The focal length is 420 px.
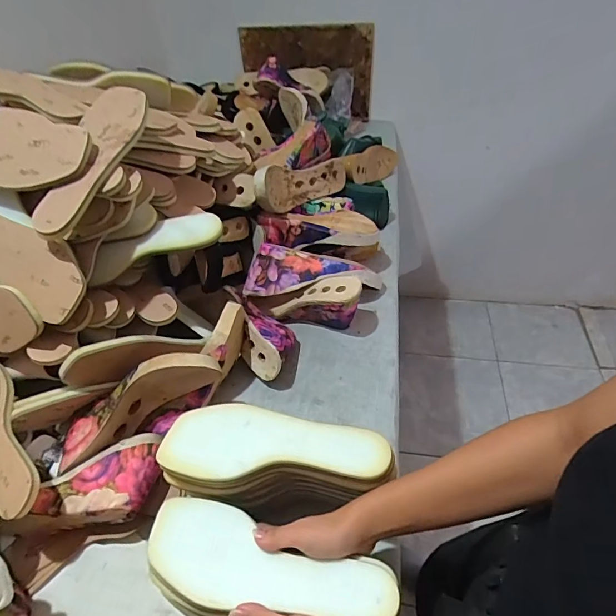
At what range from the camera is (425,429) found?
141.0cm

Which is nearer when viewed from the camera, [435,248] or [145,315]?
[145,315]

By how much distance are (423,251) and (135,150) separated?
4.056ft

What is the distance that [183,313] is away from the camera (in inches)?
26.81

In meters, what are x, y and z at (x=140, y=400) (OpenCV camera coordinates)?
(-0.221, 0.122, 0.550)

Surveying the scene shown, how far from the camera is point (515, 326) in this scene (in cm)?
170.7

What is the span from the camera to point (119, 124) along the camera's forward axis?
0.55 m

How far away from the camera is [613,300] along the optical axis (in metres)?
1.74

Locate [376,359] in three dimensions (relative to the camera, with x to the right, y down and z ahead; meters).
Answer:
(0.110, 0.082, 0.668)

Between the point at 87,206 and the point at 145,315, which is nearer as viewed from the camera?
the point at 87,206

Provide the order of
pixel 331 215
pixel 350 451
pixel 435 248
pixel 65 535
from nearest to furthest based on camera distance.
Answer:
pixel 350 451, pixel 65 535, pixel 331 215, pixel 435 248

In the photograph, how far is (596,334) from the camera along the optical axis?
5.457 ft

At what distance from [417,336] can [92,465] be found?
53.12 inches

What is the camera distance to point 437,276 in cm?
173.5

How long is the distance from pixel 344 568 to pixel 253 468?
0.399ft

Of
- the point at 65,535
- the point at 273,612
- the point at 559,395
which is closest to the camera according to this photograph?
the point at 273,612

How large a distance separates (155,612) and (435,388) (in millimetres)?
1239

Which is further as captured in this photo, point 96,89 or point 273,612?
point 96,89

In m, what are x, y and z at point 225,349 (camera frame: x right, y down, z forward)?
(-0.117, 0.059, 0.591)

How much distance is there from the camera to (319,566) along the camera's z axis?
380 millimetres

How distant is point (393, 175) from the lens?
105.0 cm

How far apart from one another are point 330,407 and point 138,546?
0.30m

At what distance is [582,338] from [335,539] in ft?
5.41
